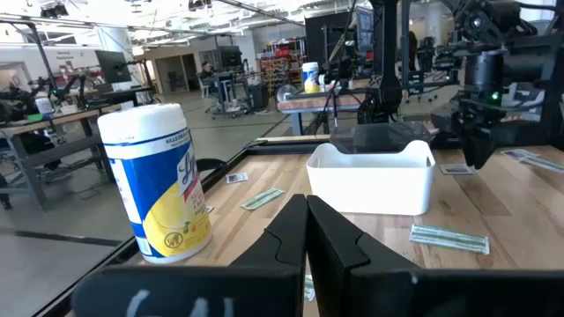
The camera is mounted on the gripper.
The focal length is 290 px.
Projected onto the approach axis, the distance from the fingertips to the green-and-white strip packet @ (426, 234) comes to 230 mm.
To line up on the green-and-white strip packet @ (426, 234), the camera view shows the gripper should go down.
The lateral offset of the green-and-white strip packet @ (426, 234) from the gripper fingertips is 180 mm right.
